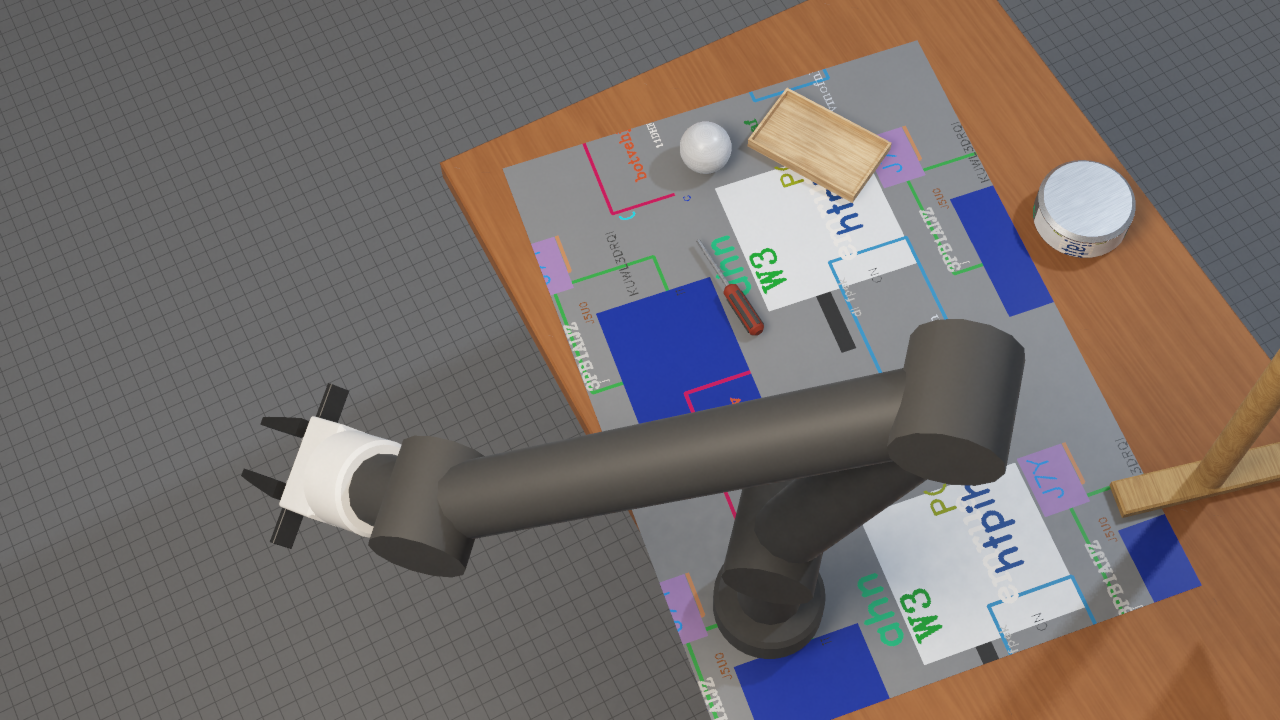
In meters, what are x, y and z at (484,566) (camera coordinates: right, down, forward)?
(-0.198, 0.263, 2.245)

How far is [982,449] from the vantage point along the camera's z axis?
38.31 inches

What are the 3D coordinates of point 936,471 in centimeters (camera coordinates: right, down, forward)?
(17.1, 6.4, 101.5)

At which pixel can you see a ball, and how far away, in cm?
[705, 147], 156.5 cm

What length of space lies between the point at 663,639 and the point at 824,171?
80.6 cm

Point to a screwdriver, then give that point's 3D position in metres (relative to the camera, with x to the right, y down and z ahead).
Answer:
(737, 300), at (0.085, -0.052, 1.529)

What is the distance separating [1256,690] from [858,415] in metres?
0.57

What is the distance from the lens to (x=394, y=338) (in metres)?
2.39

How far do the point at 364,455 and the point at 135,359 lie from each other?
1.26 meters

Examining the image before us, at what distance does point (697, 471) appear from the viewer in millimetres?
1064

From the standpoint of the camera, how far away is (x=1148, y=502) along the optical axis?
1444mm

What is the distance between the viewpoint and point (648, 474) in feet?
3.53

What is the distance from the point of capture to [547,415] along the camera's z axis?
7.664 feet

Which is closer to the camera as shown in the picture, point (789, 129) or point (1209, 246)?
point (789, 129)

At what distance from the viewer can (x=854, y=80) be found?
1.65 metres

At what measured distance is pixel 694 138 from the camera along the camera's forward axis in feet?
5.14

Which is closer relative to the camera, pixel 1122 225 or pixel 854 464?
pixel 854 464

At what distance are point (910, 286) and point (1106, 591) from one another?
314mm

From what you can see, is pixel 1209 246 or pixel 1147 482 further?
pixel 1209 246
